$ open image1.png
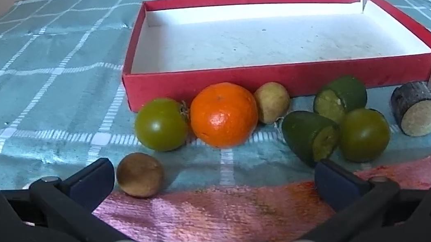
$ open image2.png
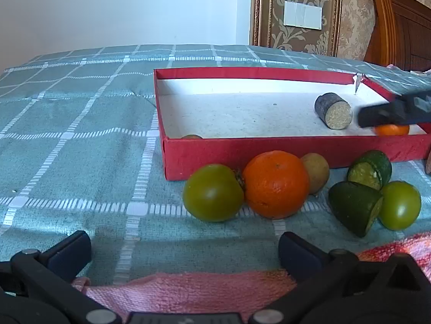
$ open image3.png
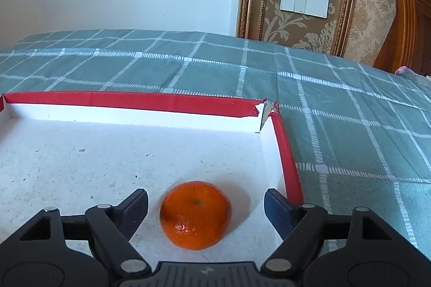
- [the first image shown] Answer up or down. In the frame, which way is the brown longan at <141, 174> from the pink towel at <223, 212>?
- Up
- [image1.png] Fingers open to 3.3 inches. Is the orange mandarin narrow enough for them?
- Yes
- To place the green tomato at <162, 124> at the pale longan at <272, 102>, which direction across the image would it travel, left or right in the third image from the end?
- Right
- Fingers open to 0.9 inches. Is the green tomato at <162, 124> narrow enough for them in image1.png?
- No
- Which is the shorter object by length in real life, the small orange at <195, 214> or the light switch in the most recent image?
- The small orange
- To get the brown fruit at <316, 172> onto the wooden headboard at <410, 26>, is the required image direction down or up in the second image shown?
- Up
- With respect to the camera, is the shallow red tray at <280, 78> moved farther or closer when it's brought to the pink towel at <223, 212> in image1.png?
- Closer
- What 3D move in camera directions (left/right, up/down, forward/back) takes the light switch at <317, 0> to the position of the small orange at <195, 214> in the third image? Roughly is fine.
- 14 inches to the left, 19 inches down, 20 inches back
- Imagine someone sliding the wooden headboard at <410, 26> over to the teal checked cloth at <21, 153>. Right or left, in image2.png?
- Left
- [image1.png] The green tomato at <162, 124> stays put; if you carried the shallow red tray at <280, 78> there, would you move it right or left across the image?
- Left
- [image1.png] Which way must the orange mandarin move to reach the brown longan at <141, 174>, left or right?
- Left
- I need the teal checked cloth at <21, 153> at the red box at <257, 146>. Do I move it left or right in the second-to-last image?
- Right
